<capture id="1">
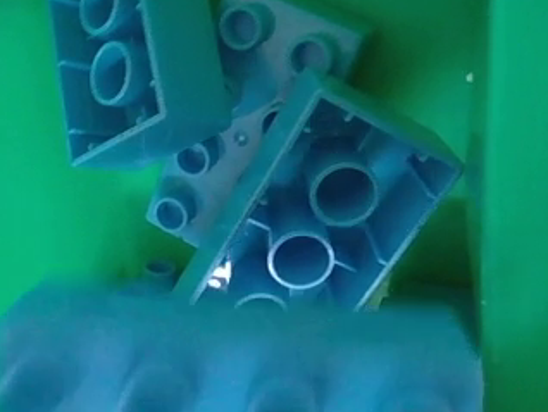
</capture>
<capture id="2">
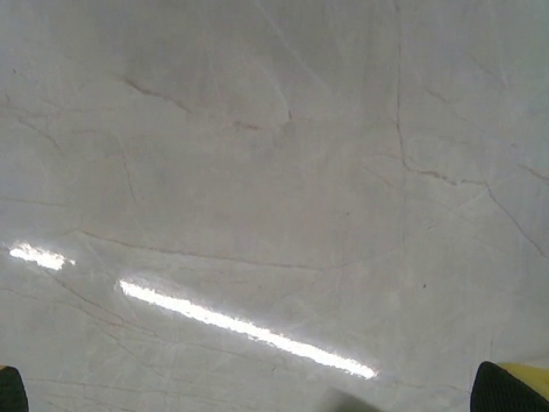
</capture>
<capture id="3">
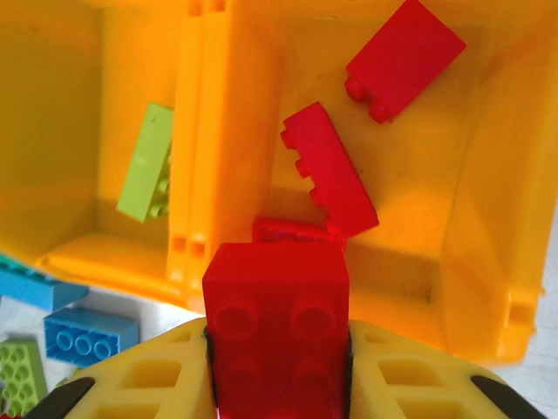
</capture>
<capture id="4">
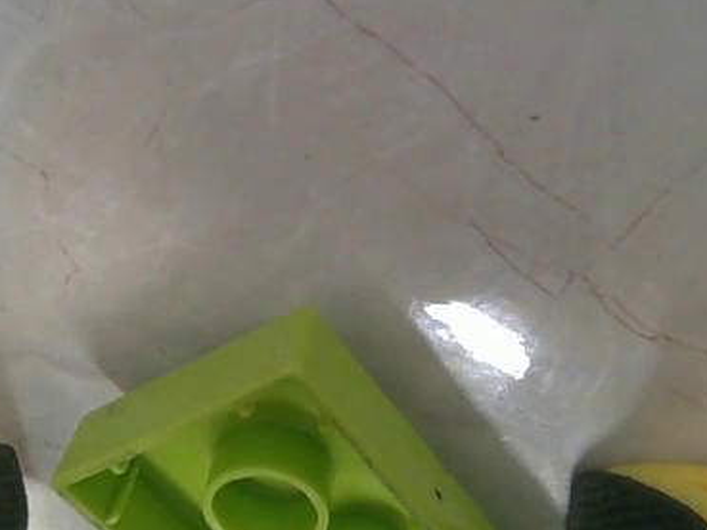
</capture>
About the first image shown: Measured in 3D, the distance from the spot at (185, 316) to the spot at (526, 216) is 45 millimeters.
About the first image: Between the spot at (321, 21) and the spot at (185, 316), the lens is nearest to the spot at (185, 316).
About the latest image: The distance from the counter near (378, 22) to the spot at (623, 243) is 32 millimeters.
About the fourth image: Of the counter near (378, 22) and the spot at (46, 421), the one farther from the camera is the spot at (46, 421).
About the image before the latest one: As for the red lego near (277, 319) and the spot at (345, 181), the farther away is the spot at (345, 181).
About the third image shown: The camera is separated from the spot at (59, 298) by 228 millimeters.
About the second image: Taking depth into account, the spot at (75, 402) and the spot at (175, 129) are 112 millimeters apart.
